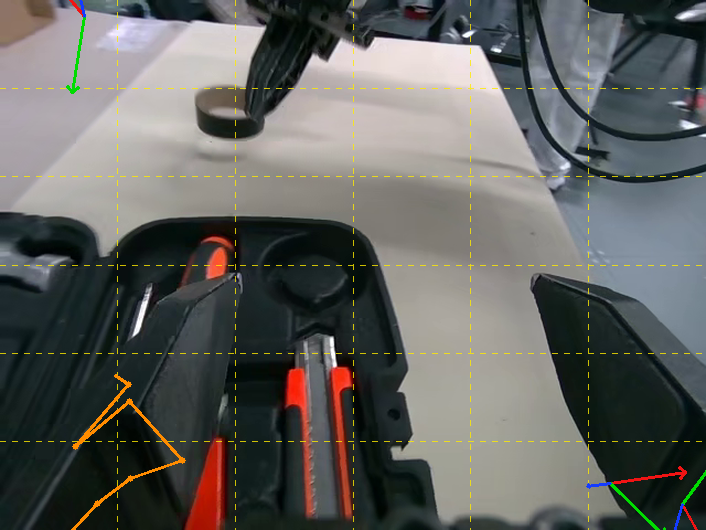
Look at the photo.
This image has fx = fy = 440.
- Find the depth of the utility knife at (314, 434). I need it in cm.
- approx. 16.6 cm
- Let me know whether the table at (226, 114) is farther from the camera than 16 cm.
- yes
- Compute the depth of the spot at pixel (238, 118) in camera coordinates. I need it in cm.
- approx. 35.2 cm
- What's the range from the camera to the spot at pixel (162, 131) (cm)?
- approx. 35.6 cm
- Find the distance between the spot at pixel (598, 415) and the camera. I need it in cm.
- approx. 7.7 cm
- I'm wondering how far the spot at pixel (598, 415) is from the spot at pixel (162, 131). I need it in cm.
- approx. 37.0 cm
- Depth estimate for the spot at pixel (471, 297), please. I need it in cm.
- approx. 25.2 cm
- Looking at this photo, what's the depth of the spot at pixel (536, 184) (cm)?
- approx. 34.8 cm
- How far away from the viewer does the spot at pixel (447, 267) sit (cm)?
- approx. 26.8 cm
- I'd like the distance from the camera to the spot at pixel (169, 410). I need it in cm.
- approx. 6.4 cm
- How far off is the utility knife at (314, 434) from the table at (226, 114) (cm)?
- approx. 28.8 cm
